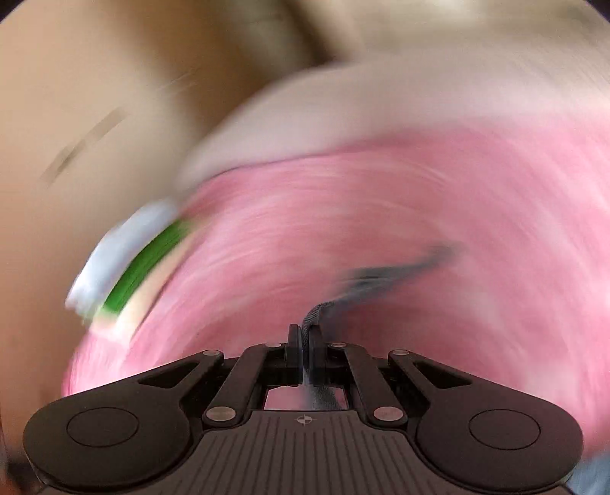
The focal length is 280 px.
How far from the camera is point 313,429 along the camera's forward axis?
0.05 m

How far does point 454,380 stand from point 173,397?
3.00 inches

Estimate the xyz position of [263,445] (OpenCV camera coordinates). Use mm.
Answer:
(-8, 36, 47)

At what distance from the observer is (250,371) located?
79 mm

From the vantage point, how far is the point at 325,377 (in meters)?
0.09

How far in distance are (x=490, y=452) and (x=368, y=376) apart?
0.138 ft

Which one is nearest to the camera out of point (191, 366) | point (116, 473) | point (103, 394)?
point (116, 473)

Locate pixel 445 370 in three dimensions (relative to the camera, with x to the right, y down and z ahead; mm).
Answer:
(42, 32, 74)

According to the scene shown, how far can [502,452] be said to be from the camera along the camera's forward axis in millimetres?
37

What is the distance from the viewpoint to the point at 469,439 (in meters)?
0.04

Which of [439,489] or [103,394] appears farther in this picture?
[103,394]

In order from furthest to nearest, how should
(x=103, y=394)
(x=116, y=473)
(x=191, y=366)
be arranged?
(x=191, y=366) → (x=103, y=394) → (x=116, y=473)

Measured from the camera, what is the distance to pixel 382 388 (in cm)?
6.8

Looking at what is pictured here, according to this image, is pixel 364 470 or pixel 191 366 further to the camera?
pixel 191 366

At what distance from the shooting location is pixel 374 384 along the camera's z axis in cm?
7.1

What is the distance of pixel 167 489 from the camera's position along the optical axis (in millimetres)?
32

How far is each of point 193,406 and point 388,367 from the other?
61 mm

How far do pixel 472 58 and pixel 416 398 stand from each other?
59.7cm

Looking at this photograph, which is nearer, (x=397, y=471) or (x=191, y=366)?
(x=397, y=471)

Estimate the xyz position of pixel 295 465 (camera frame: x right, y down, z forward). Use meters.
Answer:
(-0.002, 0.037, 0.042)

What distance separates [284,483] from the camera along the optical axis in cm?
3.8
